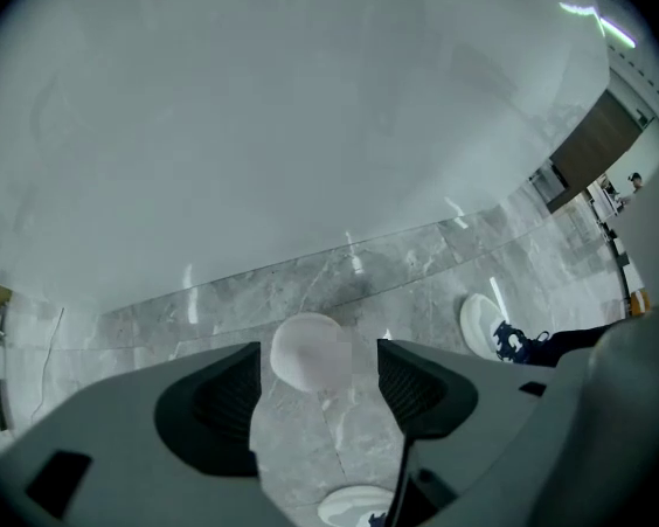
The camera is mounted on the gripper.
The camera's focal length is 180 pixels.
- What's the distance to pixel (470, 234) from the camera position?
- approx. 43.3 cm
- From this vantage point, how far off is pixel (406, 201)?
- approx. 28.6 cm
- Between pixel (406, 201) and pixel (216, 254), what's the distance?
- approx. 32.7 cm
